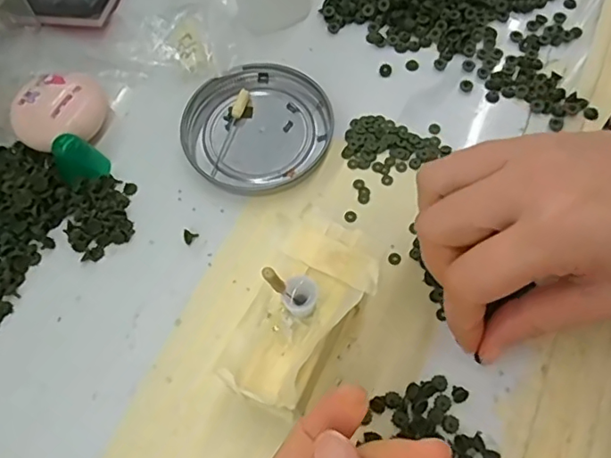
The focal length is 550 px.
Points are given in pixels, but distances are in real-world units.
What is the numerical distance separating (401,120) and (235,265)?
12.0 centimetres

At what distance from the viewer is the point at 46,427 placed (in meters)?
0.24

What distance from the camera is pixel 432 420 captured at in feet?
0.76

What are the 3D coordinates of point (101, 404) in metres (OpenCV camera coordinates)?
(-0.091, 0.078, 0.244)

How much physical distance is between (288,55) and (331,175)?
0.280 feet

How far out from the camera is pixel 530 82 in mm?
300

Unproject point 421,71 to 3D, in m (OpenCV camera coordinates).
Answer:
(0.066, -0.090, 0.312)

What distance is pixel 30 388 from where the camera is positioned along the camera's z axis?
0.25 meters

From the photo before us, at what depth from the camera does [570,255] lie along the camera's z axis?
19.0 cm

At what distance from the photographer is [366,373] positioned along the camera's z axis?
0.24 meters

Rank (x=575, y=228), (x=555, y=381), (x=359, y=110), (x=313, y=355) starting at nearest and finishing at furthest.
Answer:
(x=575, y=228), (x=313, y=355), (x=555, y=381), (x=359, y=110)

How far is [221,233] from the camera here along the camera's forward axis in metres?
0.28

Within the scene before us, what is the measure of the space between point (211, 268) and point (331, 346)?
0.07 meters

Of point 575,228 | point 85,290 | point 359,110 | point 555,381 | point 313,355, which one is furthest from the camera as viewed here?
point 359,110

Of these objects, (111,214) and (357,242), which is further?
(111,214)

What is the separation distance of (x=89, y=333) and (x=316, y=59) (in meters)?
0.19

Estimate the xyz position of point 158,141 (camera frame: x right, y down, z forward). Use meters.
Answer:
(-0.079, -0.047, 0.296)

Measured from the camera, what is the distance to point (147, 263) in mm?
271

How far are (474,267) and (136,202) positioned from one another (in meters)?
0.17

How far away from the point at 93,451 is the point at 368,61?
245mm

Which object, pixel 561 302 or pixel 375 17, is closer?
pixel 561 302

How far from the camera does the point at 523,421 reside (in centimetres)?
23.1

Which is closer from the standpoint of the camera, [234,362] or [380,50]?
[234,362]
